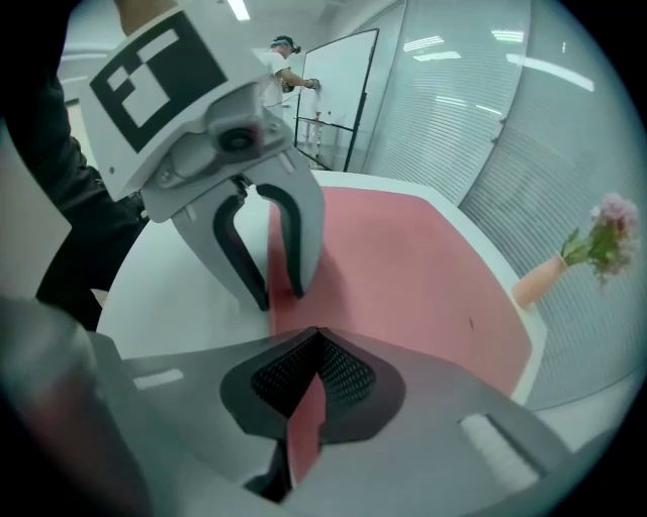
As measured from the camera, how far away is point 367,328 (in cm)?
12.9

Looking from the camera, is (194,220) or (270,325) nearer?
(194,220)

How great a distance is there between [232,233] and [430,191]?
22.79 inches

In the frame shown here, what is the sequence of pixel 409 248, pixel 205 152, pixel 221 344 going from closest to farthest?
pixel 205 152 < pixel 221 344 < pixel 409 248

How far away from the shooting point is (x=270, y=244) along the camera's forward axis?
200 mm

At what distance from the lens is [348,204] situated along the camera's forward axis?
0.286 metres

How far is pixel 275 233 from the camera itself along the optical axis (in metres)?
0.216

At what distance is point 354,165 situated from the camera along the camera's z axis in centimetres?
153.5

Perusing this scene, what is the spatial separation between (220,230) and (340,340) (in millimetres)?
114

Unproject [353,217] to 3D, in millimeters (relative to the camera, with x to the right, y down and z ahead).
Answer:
(52, -65, 258)

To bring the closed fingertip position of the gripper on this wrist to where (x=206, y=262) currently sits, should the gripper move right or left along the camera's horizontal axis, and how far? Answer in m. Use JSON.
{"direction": "left", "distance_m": 0.087}

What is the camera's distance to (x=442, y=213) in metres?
0.336

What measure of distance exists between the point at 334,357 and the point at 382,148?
1.571 m

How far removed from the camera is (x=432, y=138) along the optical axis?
687 millimetres

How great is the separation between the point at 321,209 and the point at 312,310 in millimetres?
92

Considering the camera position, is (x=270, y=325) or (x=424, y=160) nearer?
(x=270, y=325)

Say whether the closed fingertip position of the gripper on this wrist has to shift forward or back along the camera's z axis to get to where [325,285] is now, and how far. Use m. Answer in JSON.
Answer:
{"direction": "forward", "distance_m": 0.053}

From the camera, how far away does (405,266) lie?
0.618ft

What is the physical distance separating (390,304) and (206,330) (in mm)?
184

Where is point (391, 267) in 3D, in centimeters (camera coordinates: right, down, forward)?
(8.8, 1.5, 18.5)

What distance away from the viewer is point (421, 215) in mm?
298

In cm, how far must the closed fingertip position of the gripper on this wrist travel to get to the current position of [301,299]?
4.3

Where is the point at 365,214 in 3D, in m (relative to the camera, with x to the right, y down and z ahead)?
(0.077, -0.074, 0.268)

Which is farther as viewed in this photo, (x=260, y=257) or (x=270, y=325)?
(x=260, y=257)

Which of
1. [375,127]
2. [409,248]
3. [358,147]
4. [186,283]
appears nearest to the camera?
[186,283]

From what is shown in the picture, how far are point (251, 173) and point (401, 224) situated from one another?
25.5cm

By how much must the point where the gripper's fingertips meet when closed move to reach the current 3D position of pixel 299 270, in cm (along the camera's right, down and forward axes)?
(-1.3, -4.0, 2.0)
